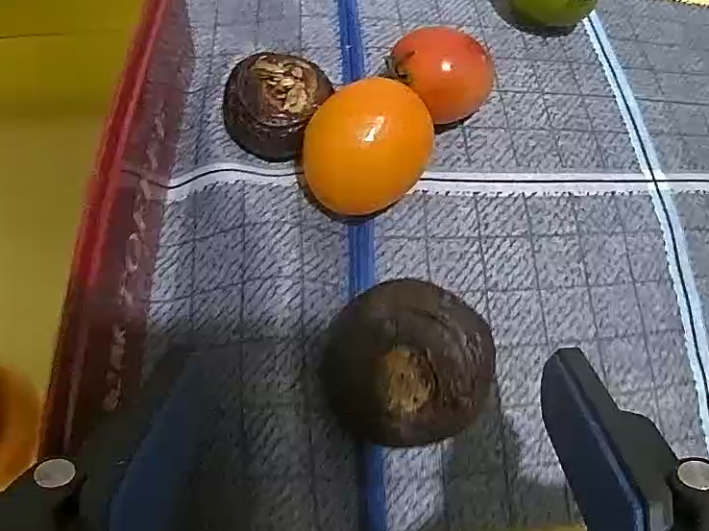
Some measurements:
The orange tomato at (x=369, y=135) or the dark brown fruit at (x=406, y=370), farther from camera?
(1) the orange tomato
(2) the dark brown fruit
(1)
